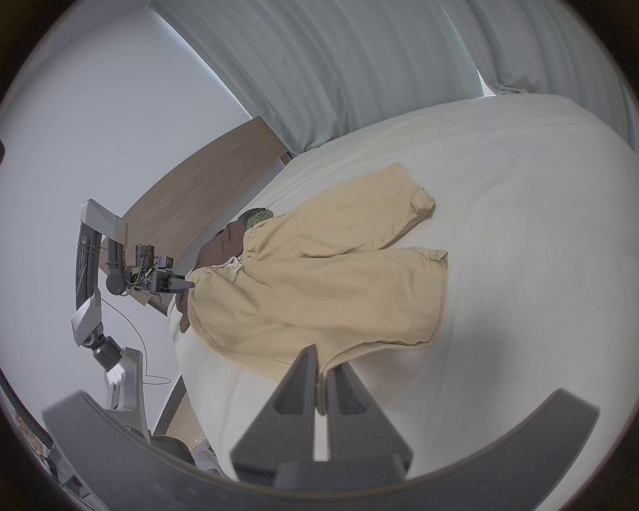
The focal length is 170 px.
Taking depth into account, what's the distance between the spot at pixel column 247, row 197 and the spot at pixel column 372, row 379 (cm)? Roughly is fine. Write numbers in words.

One hundred twenty-four centimetres

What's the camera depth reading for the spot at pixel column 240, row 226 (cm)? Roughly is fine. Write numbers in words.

Sixty centimetres

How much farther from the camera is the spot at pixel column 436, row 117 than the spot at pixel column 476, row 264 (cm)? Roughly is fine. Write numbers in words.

Thirty-five centimetres

